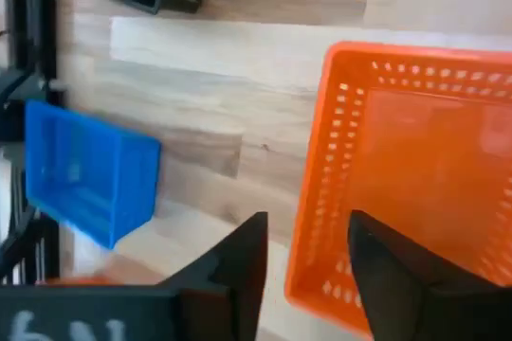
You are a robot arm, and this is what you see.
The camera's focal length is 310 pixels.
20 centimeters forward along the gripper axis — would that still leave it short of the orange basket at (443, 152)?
no
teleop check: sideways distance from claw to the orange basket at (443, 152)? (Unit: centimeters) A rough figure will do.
right: 9 centimeters
